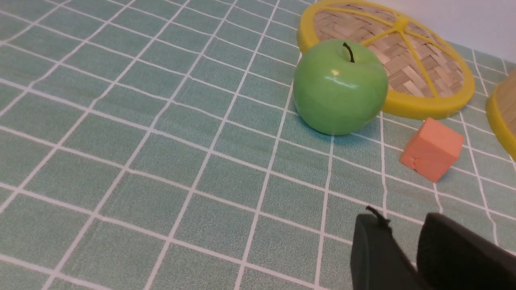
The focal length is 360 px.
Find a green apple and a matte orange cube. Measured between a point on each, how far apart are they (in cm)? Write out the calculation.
Green apple: at (341, 81), depth ≈ 28.3 cm
Matte orange cube: at (430, 154), depth ≈ 30.9 cm
Offset across the image ≈ 9.9 cm
Depth offset = 30.9 - 28.3 = 2.6 cm
Straight-line distance = sqrt(offset across the image^2 + depth offset^2) = sqrt(9.9^2 + 2.6^2) = 10.2 cm
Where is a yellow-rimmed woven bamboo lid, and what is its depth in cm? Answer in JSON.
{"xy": [429, 73], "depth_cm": 40.2}
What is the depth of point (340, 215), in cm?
27.1
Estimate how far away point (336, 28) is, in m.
0.418
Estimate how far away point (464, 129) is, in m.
0.394
